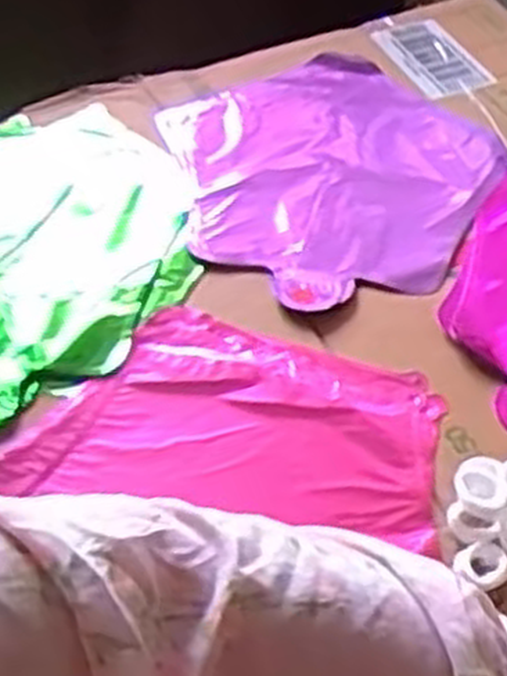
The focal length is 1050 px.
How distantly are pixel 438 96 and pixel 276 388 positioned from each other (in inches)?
13.40

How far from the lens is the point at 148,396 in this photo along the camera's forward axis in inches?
24.54

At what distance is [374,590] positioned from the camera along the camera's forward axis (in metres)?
0.362

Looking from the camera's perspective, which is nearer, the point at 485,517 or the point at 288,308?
the point at 485,517

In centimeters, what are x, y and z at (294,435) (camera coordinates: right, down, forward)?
(2.3, 5.5, 59.8)

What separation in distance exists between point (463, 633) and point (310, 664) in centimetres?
5.2

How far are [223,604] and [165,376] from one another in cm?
29.6

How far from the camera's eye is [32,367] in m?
0.654

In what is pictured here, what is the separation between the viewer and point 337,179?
0.746m

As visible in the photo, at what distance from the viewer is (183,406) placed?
616mm

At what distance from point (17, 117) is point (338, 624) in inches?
22.21

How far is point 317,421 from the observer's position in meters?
0.603

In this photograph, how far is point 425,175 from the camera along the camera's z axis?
0.755 m

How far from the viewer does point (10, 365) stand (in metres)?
0.658

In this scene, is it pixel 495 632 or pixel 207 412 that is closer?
pixel 495 632

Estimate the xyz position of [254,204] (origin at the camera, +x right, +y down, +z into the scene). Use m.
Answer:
(0.001, -0.093, 0.724)

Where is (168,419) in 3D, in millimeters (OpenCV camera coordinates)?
(-49, 46, 610)

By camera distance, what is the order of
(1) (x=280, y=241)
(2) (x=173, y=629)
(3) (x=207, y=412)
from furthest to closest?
(1) (x=280, y=241) → (3) (x=207, y=412) → (2) (x=173, y=629)

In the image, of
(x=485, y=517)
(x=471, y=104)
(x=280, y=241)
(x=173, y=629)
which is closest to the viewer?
(x=173, y=629)

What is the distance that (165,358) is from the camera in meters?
0.639

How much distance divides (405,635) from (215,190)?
1.441 ft

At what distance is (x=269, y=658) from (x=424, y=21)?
2.243 ft

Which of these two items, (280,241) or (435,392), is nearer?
(435,392)
